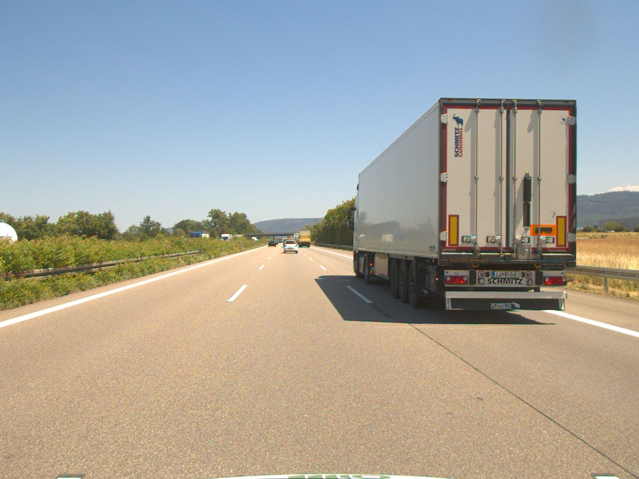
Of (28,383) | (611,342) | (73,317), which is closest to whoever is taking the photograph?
(28,383)

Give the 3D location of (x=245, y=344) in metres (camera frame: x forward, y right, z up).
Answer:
(9.53, -1.10, -1.48)

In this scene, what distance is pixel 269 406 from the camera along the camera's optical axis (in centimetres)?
595

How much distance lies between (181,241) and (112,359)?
3335 centimetres

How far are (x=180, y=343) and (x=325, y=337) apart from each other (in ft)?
7.48

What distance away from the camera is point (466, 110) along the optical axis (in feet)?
36.5

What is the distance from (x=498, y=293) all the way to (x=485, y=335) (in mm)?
2294

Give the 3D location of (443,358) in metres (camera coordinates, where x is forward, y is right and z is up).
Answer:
(8.55, 1.64, -1.50)

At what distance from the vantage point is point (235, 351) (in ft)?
28.9

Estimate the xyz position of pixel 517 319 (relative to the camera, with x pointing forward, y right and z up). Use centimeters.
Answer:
(1281, 391, -150)

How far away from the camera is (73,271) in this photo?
19.5 m

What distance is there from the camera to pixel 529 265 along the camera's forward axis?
38.5 feet

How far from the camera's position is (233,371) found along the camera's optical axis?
7560 millimetres

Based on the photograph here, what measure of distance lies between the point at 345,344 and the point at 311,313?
411 centimetres

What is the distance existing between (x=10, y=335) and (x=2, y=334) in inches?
12.7

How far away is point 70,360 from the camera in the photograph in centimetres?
806

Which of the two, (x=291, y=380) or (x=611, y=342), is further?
(x=611, y=342)

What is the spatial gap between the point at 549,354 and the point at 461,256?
8.45 ft

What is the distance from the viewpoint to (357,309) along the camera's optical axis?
14.3 meters

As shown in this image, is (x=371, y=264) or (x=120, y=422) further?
(x=371, y=264)

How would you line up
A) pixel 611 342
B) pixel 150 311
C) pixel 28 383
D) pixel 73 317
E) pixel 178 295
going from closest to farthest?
1. pixel 28 383
2. pixel 611 342
3. pixel 73 317
4. pixel 150 311
5. pixel 178 295

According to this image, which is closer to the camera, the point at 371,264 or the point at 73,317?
the point at 73,317

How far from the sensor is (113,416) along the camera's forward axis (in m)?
5.52
